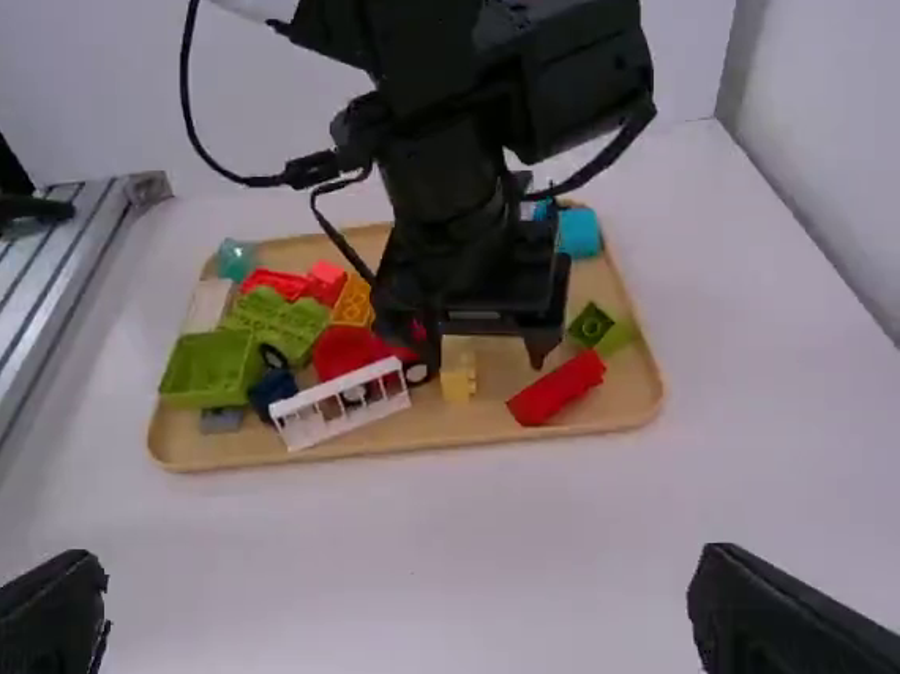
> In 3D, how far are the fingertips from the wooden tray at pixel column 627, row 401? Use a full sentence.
The wooden tray at pixel column 627, row 401 is located 14.7 inches from the end effector's fingertips.
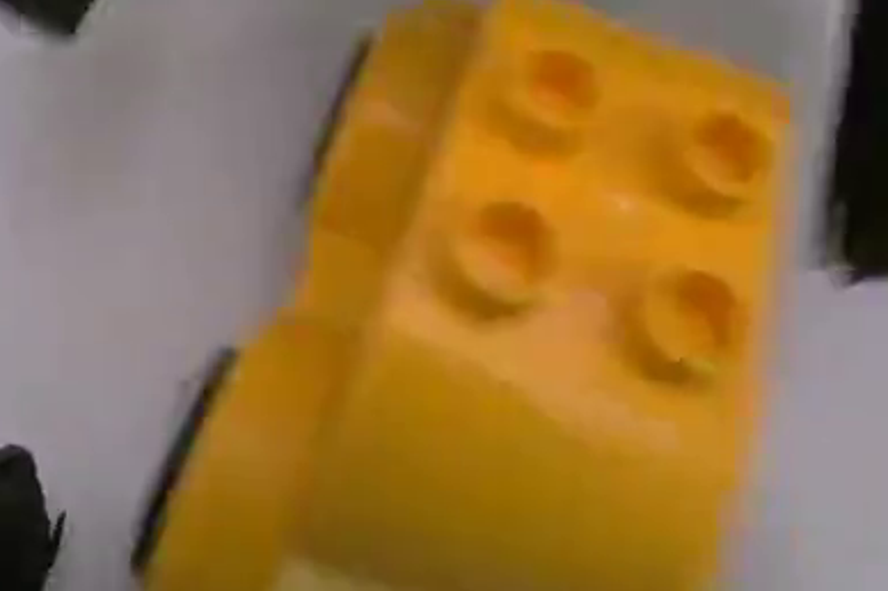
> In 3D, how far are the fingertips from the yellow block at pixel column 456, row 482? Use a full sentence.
The yellow block at pixel column 456, row 482 is located 0.9 inches from the end effector's fingertips.
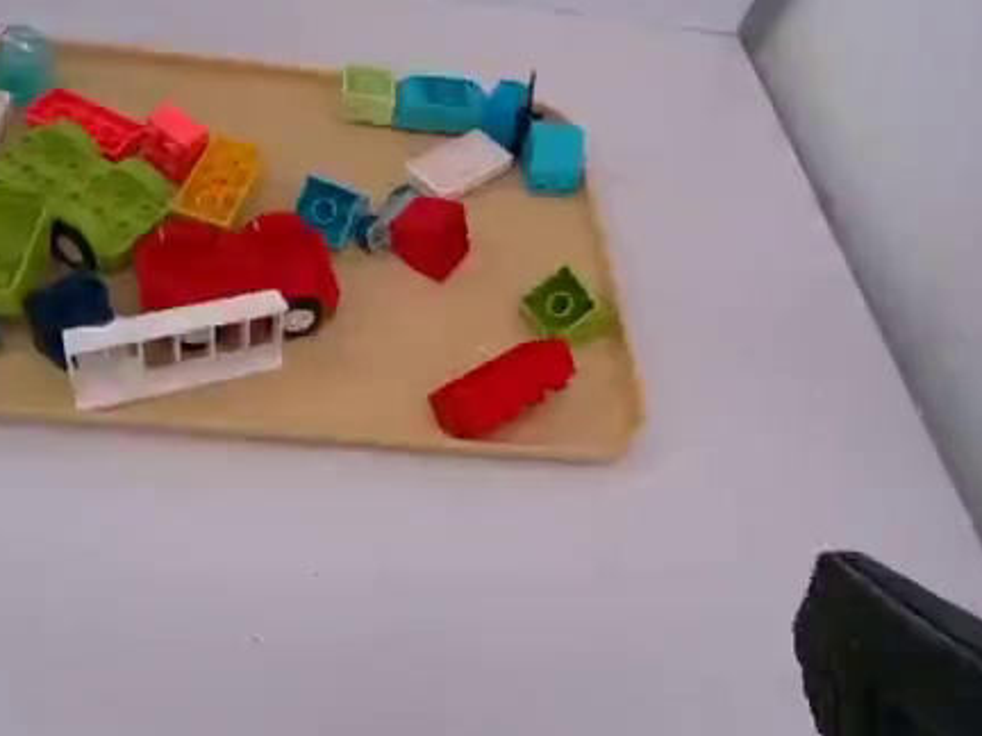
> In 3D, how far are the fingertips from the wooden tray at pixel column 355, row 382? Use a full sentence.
The wooden tray at pixel column 355, row 382 is located 13.2 inches from the end effector's fingertips.
